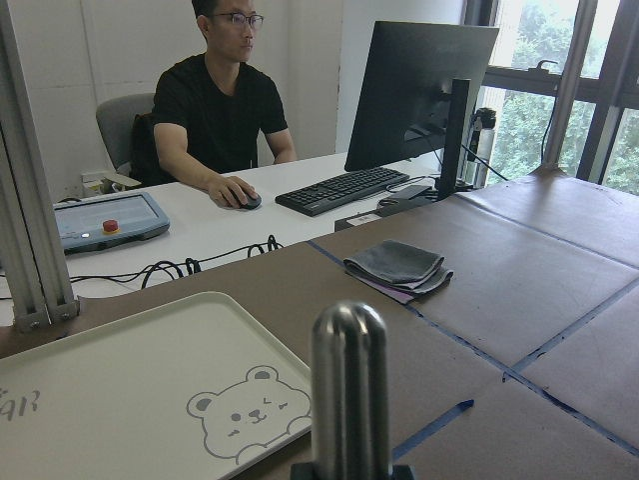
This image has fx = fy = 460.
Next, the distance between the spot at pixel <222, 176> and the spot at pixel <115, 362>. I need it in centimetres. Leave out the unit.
84.4
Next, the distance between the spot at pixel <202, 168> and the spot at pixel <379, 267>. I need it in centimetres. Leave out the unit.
81.8
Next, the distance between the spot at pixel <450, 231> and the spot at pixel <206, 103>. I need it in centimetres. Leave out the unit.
100.9
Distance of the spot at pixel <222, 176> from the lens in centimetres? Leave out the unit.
129.3
